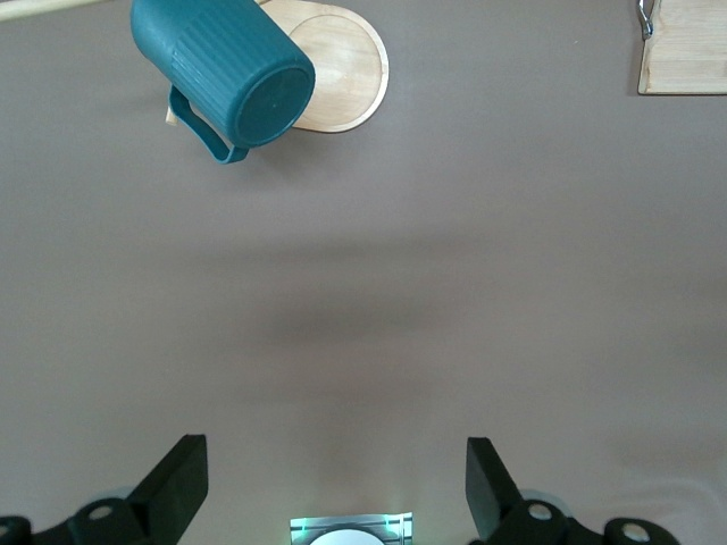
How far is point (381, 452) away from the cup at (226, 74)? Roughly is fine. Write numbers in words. Twenty-two inches.
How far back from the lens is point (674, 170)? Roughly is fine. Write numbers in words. Twenty-two inches.
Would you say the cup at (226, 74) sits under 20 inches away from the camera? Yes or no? Yes.
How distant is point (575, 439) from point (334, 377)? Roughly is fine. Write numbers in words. Fifteen inches.
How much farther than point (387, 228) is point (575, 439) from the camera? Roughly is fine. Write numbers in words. Four inches.
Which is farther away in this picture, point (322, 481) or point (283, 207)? Point (322, 481).
